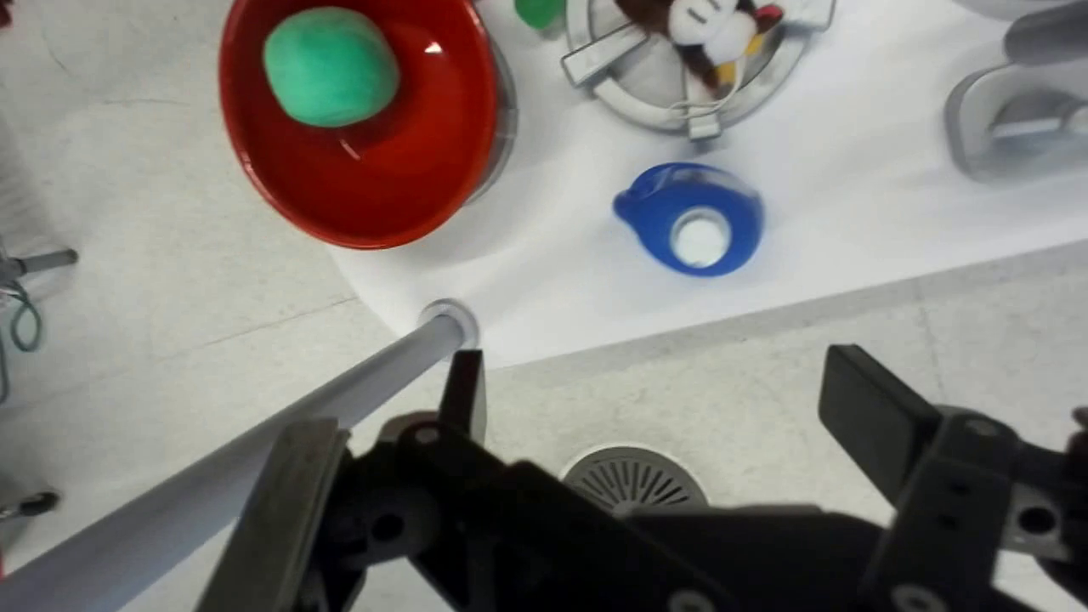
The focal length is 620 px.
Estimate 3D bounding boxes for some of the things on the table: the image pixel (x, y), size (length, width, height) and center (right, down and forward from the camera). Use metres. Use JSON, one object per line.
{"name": "blue bottle", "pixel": [699, 220], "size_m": [0.069, 0.044, 0.105], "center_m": [0.076, -0.051, 0.325]}
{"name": "green object", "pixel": [327, 66], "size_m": [0.058, 0.055, 0.086], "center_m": [-0.106, -0.135, 0.359]}

